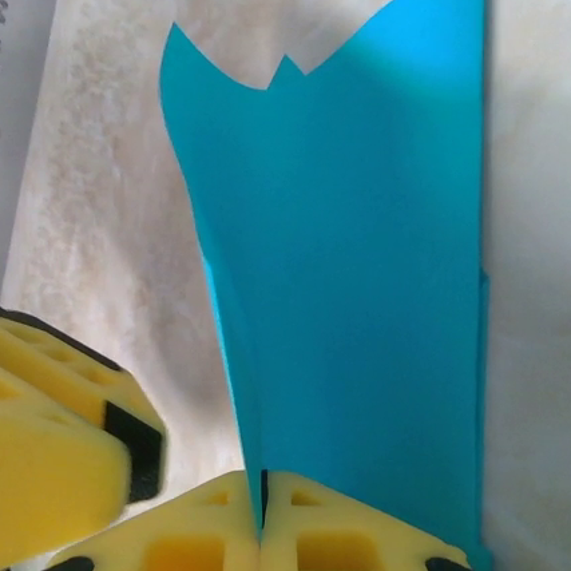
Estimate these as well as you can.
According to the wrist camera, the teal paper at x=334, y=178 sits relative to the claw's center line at 4.6 centimetres up.
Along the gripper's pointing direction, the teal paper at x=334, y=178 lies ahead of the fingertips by 5.0 centimetres.
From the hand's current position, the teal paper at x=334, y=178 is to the right.
